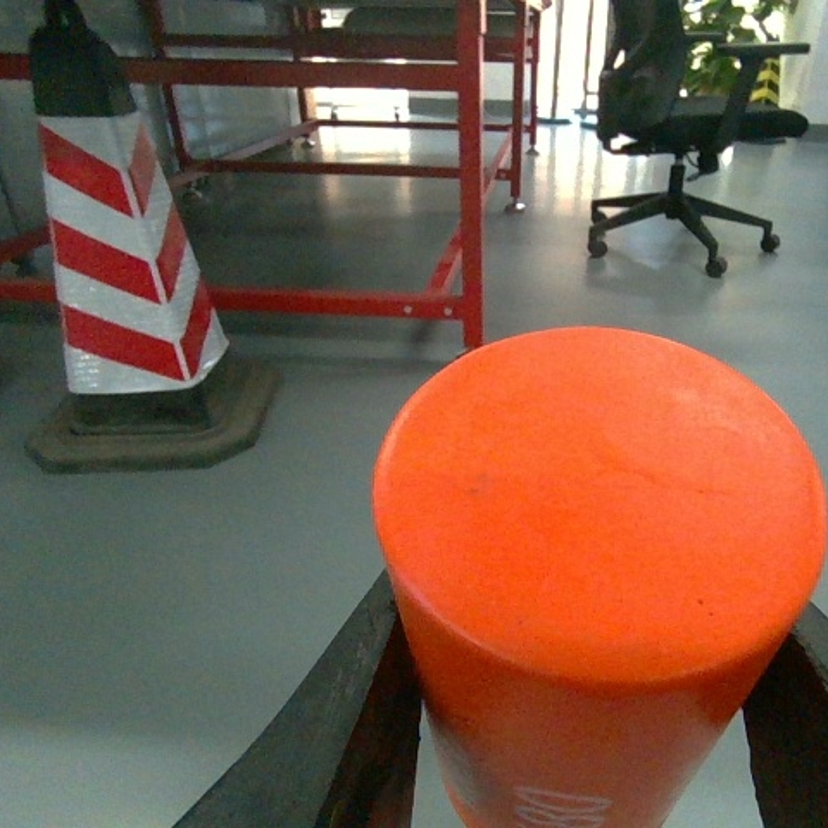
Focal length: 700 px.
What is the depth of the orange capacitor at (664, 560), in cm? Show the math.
Real size ≈ 4.2 cm
Edges: (406, 630), (825, 517)
Apparent size = √((825 - 406)² + (630 - 517)²) = 434 px
Distance from the camera = focal length · real size / apparent size = 700 · 4.2 / 434 = 6.8 cm
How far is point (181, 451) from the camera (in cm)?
114.7
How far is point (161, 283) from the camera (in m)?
1.10
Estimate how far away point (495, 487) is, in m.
0.07
